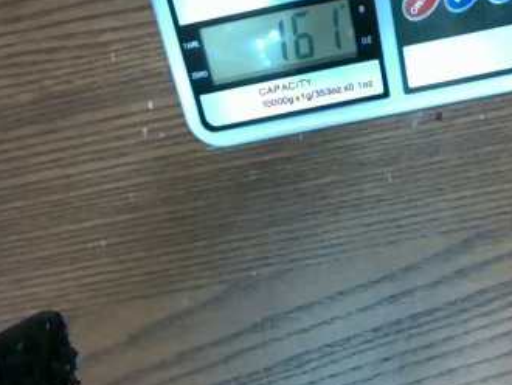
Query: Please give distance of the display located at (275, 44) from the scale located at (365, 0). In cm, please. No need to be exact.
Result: The distance is about 3 cm.
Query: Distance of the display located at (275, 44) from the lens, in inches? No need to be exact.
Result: Looks like 7 in.
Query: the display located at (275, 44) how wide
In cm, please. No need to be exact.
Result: About 2 cm, judging by the image.
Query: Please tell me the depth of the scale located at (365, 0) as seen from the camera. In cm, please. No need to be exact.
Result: Depth: 17 cm.
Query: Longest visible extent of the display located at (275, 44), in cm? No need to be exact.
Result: 5 cm end to end.
